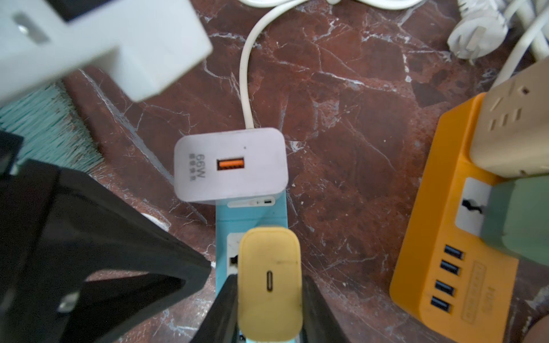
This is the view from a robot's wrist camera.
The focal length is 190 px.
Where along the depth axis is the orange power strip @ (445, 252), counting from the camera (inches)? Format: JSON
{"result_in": 4.9}
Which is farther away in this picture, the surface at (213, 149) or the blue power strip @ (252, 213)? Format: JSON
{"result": "blue power strip @ (252, 213)"}
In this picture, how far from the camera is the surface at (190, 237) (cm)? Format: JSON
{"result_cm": 16.1}
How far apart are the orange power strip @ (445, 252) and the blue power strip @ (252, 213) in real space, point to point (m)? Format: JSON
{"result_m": 0.126}
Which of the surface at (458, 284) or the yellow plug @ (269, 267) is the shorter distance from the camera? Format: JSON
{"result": "yellow plug @ (269, 267)"}
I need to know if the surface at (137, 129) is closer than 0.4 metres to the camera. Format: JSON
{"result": true}
